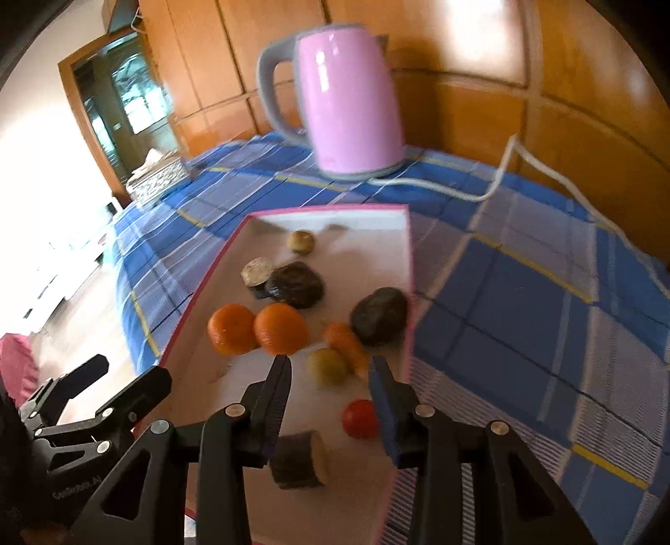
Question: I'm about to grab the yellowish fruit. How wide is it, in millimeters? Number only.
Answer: 23

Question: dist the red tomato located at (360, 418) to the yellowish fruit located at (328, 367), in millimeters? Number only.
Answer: 40

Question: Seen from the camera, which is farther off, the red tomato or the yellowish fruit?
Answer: yellowish fruit

